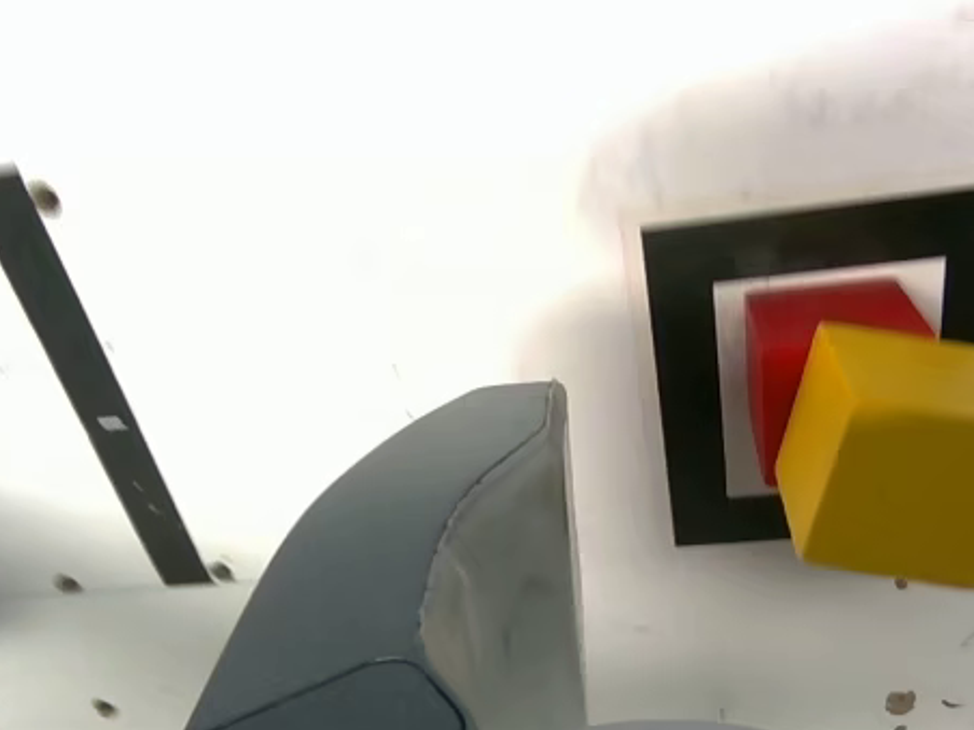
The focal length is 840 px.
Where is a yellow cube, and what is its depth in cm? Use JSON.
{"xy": [914, 446], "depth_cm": 16.3}
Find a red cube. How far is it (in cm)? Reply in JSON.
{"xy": [785, 317], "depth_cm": 21.6}
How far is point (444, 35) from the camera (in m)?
0.207
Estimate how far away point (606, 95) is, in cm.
21.0
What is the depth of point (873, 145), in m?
0.210
